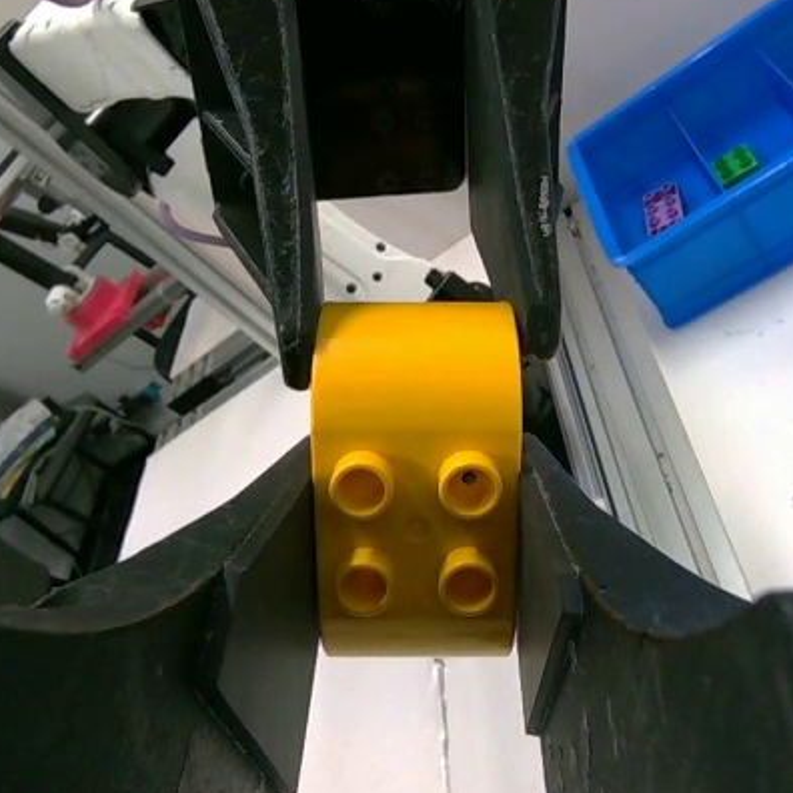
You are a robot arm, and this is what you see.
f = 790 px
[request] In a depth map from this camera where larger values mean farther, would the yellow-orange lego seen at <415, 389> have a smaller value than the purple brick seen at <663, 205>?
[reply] yes
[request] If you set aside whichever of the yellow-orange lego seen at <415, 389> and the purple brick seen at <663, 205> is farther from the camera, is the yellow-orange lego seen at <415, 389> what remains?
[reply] yes
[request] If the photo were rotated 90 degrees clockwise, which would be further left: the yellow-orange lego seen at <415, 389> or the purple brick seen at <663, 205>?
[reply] the yellow-orange lego
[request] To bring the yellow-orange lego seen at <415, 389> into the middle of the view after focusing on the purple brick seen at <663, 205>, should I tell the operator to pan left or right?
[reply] left
